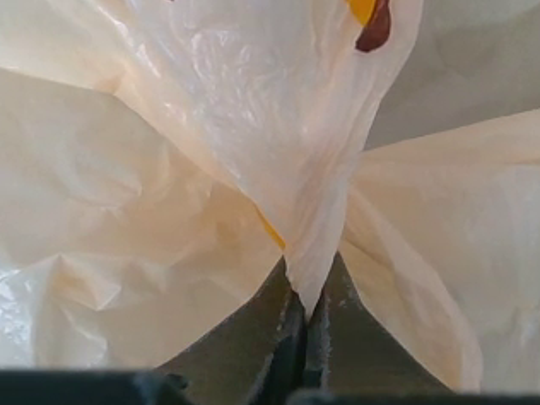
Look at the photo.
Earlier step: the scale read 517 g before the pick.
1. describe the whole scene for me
A thin, crinkled, pale plastic bag or sheet fills most of the view, with part of it pulled to a narrow point between the dark gripper fingers at the bottom. There are small patches of yellow and dark red near the top, and a thin yellow-orange sliver shows near the middle.
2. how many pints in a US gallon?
8 pints
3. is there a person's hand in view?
No, there's no hand in view.
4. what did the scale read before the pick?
517 g
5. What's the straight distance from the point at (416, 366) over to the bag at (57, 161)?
Measured in 3D, the distance from the point at (416, 366) to the bag at (57, 161) is 6.6 inches.
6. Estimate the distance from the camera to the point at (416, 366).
From where the picture was taken, the point at (416, 366) is about 3.1 inches away.
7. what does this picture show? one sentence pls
A close-up of dark gripper fingers pinching a thin, wrinkled, pale plastic bag or sheet.
